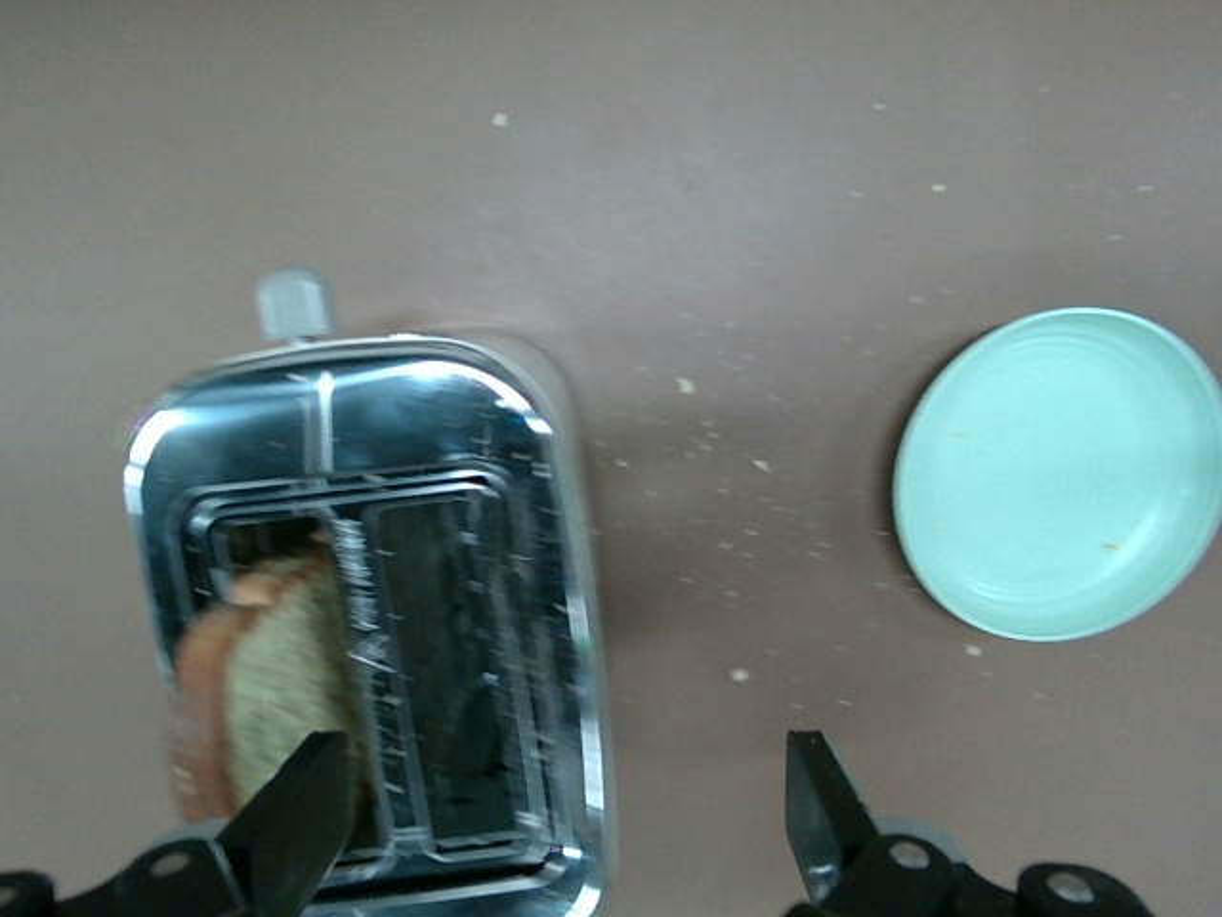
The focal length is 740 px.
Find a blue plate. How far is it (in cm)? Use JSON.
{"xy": [1058, 467], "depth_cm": 44.0}
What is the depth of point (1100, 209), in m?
0.420
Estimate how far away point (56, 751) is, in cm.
44.8
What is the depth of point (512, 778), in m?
0.269
